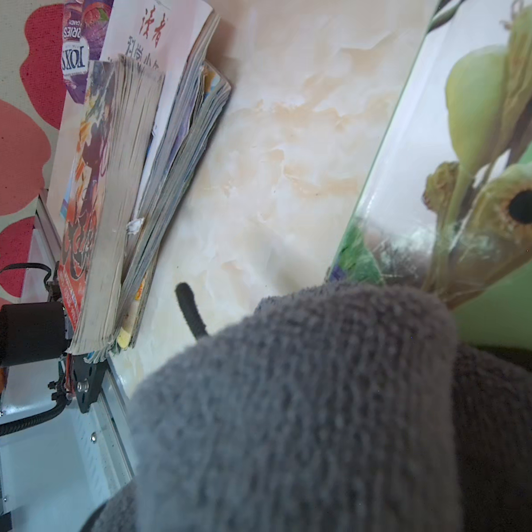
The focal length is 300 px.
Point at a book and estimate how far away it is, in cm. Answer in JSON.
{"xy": [123, 85], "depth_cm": 19.1}
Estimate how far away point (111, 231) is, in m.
0.214
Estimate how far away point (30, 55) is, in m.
0.450
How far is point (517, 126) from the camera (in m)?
0.076
